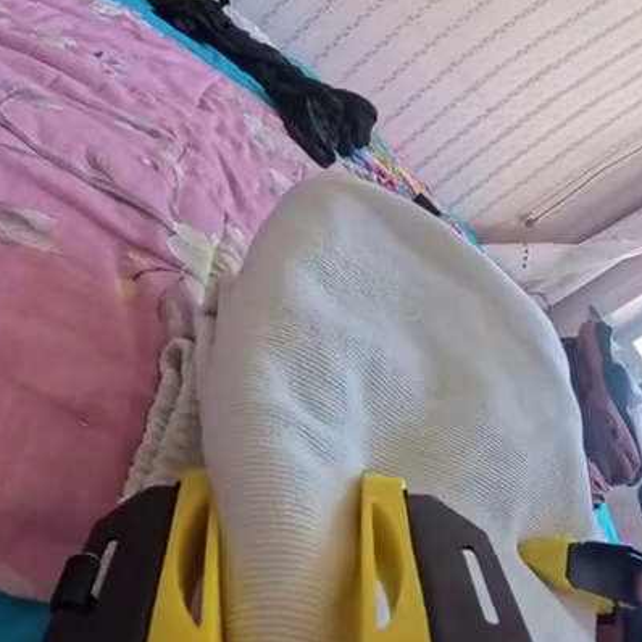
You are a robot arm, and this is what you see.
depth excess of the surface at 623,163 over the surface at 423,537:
71.9 inches
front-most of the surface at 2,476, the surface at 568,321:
the surface at 2,476
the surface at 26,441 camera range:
5.9 inches
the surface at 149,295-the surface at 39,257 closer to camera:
the surface at 39,257
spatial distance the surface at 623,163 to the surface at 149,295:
94.4 inches
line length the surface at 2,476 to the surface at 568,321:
98.3 inches
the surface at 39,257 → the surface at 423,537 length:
8.4 inches
